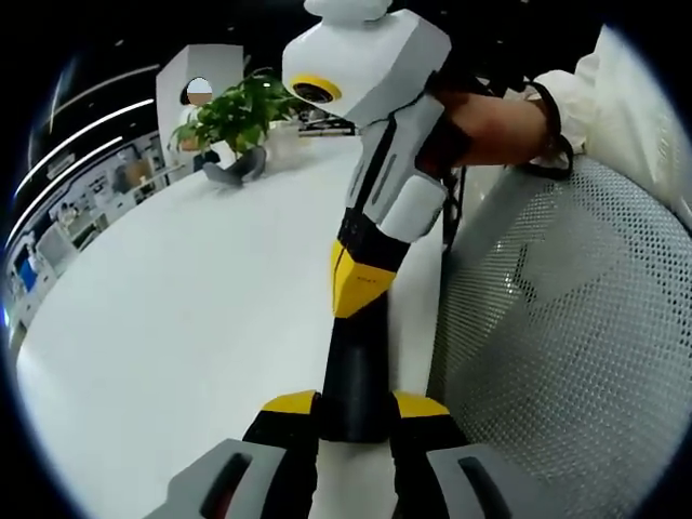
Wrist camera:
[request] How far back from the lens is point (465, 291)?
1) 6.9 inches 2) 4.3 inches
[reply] 1) 6.9 inches
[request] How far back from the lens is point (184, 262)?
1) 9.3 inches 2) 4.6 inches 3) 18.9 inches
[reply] 1) 9.3 inches
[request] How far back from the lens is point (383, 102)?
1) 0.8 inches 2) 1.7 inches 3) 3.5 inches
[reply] 3) 3.5 inches
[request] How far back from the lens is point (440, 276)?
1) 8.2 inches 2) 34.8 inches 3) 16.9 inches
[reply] 1) 8.2 inches
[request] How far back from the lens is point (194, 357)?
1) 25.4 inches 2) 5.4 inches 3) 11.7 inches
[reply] 2) 5.4 inches
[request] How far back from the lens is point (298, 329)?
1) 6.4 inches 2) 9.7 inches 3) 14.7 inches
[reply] 1) 6.4 inches
